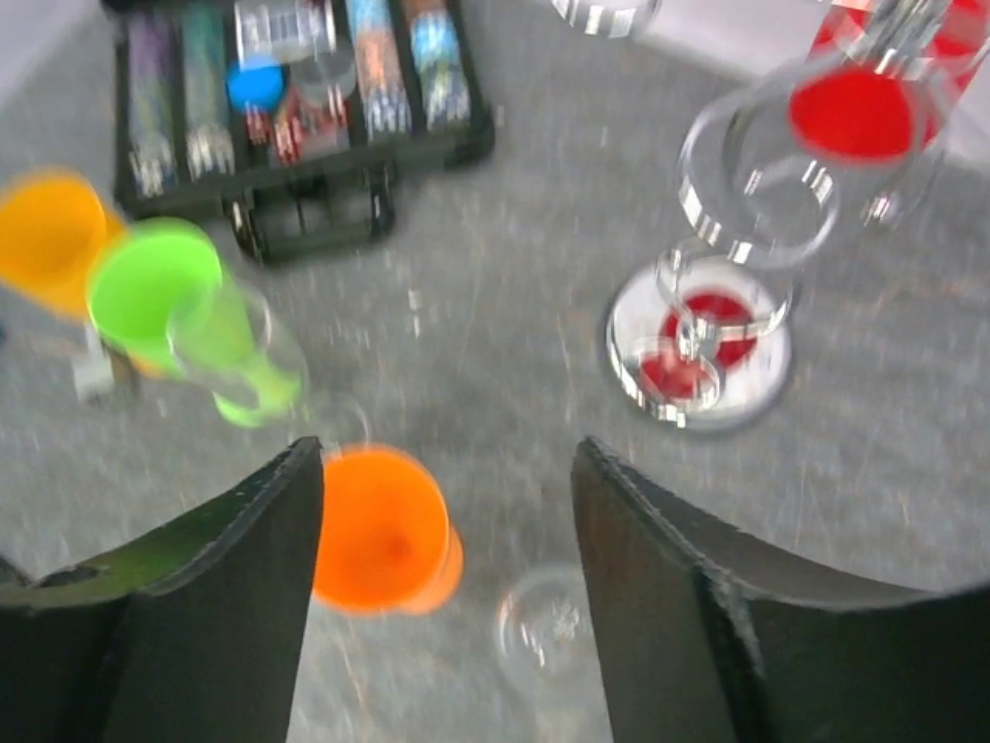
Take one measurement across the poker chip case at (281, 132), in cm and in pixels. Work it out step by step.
True size ≈ 33.2 cm
Endpoints: (116, 132), (494, 132)
Size in pixels = 494 - 116 = 378 px
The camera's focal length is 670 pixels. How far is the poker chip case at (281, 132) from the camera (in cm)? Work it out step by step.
Depth = focal length × true size / size in pixels = 670 × 33.2 / 378 = 58.8 cm
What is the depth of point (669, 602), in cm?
8.4
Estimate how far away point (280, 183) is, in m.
0.56
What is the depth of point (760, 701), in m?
0.06
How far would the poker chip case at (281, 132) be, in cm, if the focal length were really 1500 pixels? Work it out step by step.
Depth = focal length × true size / size in pixels = 1500 × 33.2 / 378 = 131.7 cm
